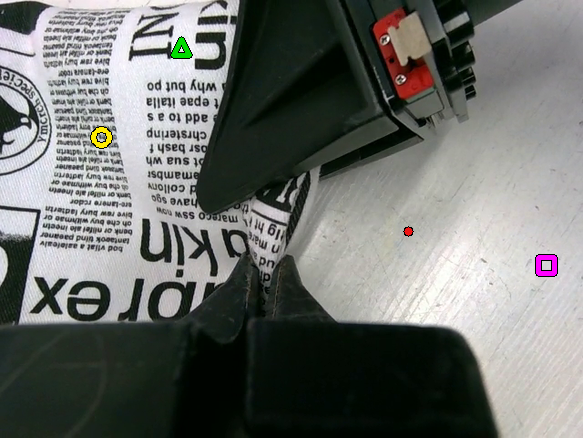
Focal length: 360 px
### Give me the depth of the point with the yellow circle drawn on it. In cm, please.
16.4 cm from the camera.

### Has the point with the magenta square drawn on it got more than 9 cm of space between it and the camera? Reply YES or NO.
YES

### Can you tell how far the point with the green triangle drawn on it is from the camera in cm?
That's 14.4 cm.

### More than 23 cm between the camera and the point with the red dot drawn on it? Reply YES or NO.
NO

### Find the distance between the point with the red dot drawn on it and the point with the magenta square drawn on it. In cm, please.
That's roughly 6.2 cm.

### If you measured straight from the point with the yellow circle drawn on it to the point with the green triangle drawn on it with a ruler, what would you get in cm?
Estimated: 5.7 cm.

